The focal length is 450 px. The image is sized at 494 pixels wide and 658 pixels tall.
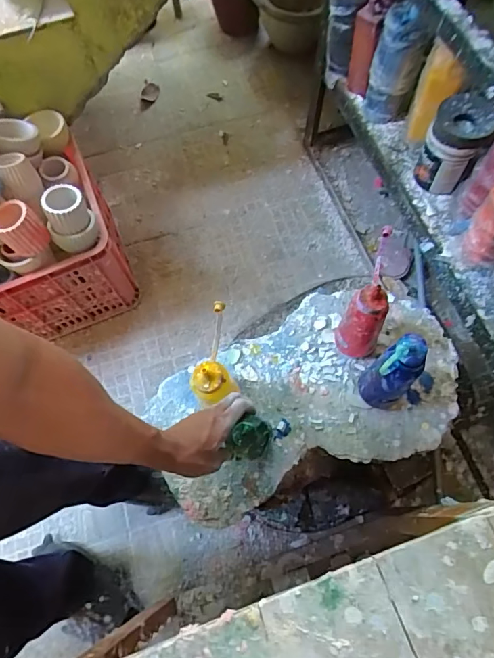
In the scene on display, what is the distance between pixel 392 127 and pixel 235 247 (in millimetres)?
533

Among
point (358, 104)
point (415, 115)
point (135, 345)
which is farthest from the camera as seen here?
point (135, 345)

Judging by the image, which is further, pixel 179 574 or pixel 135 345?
pixel 135 345

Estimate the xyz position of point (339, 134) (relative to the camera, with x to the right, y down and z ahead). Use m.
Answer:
(0.311, -0.653, 1.495)

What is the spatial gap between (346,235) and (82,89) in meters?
0.797

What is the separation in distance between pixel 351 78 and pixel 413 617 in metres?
1.203

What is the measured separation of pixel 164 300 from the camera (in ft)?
4.244

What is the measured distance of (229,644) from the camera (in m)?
0.343

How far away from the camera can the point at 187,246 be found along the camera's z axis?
1347 mm

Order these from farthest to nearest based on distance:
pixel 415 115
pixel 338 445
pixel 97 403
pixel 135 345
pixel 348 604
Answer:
pixel 135 345
pixel 415 115
pixel 338 445
pixel 97 403
pixel 348 604

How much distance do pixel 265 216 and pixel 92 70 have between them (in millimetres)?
598

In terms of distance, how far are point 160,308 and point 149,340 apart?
9.9 centimetres

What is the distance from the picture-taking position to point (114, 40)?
1023 millimetres

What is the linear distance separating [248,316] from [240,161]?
57.6 centimetres

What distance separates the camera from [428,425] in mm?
751

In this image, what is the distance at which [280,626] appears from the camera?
13.60 inches

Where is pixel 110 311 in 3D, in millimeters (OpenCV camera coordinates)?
(-382, -50, 1264)

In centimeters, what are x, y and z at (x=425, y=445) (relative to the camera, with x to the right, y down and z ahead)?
(29.9, 19.5, 74.4)

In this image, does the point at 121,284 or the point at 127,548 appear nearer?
the point at 127,548

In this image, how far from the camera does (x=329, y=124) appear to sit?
1.504 m

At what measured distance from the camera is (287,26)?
4.953 ft

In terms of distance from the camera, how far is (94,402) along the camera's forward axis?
404 millimetres

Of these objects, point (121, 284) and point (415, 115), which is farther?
point (121, 284)
